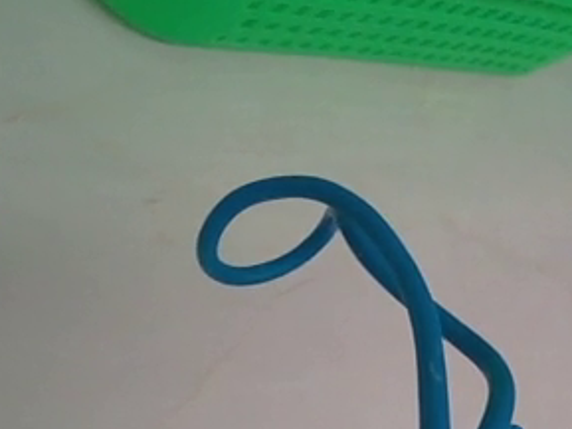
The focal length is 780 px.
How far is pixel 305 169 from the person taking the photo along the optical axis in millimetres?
259

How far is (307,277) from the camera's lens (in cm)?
24.3

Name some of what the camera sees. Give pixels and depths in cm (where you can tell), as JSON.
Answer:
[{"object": "green basket", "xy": [377, 18], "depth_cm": 23.5}, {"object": "looped blue cable", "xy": [426, 406]}]

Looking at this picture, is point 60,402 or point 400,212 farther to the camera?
point 400,212

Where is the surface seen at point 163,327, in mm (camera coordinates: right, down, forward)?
(-32, 31, 217)

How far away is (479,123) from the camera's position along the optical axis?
0.306m

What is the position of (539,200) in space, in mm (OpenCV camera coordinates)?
(102, -6, 304)

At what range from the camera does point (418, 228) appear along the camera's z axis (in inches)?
10.63

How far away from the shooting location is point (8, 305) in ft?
0.666

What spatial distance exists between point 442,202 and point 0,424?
0.528ft

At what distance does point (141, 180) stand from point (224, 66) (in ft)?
0.173

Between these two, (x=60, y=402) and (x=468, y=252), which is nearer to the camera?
(x=60, y=402)

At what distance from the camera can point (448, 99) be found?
30.4cm

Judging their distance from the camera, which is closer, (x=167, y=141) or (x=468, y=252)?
(x=167, y=141)

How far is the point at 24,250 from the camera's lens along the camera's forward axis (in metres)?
0.210

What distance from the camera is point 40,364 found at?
0.657 ft

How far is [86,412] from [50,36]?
0.356 ft

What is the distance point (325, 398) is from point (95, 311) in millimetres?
69
